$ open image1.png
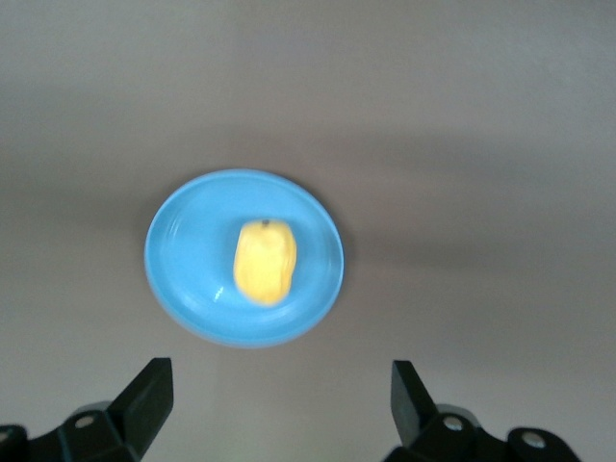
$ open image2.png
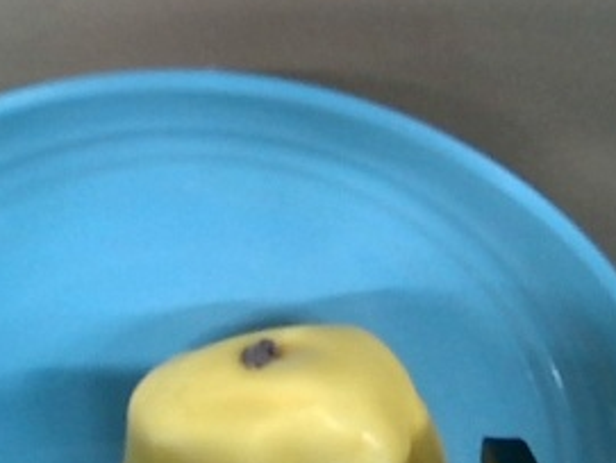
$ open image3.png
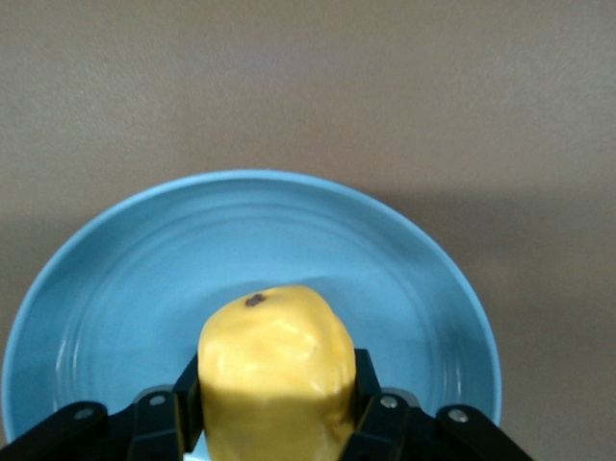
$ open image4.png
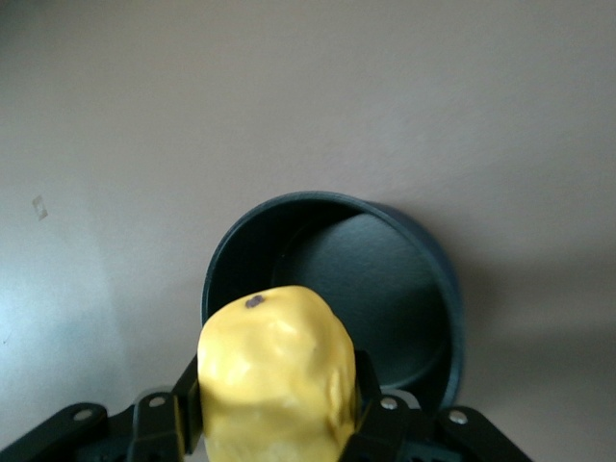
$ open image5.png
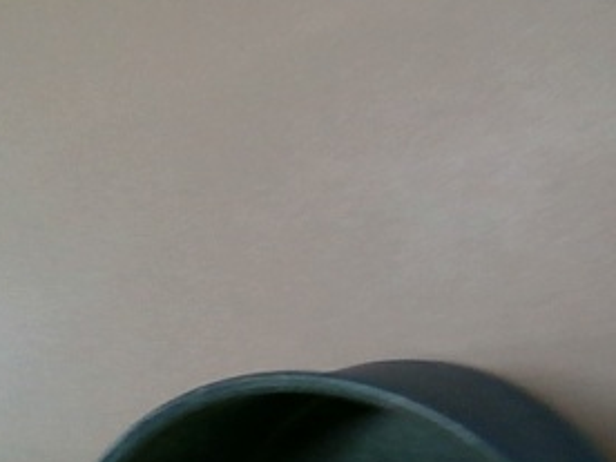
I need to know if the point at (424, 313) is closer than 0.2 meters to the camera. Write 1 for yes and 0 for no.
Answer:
0
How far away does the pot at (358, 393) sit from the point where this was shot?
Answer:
About 0.21 meters
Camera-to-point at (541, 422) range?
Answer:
About 0.25 meters
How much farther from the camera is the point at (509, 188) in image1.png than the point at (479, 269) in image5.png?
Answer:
0.10 meters
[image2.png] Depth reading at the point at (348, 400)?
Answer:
About 0.15 meters
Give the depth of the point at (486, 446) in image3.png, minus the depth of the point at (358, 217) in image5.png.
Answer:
-0.21 meters
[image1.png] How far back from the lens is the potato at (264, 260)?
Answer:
About 0.35 meters
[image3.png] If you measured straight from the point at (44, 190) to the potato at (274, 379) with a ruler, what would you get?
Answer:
About 0.13 meters
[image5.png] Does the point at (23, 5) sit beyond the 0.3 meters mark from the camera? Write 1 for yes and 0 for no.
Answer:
1
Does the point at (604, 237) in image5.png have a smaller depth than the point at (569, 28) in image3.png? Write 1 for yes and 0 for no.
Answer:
0
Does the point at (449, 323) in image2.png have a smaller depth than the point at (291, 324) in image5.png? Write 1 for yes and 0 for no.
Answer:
1
